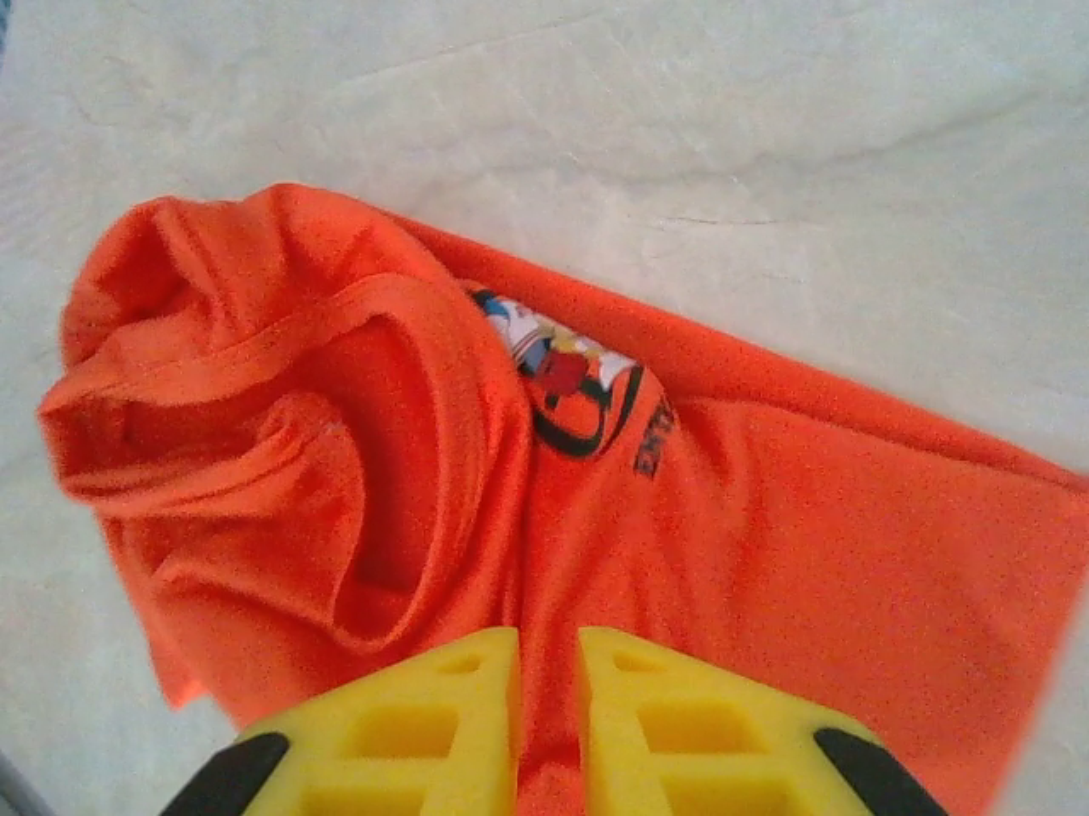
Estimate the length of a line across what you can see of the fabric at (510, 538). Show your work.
Actual span ~ 28.1 cm
Opposite edges: (62, 379), (1027, 723)
Span in the image = sqrt((1027 - 62)**2 + (723 - 379)**2) = 1024 px
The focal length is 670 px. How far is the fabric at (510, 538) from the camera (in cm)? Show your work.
Depth = focal length * actual span / span in the image = 670 * 28.1 / 1024 = 18.4 cm
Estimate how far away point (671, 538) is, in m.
0.175
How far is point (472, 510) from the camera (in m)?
0.174
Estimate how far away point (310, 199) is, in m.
0.212
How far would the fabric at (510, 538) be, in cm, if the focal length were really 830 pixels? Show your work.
Depth = focal length * actual span / span in the image = 830 * 28.1 / 1024 = 22.8 cm
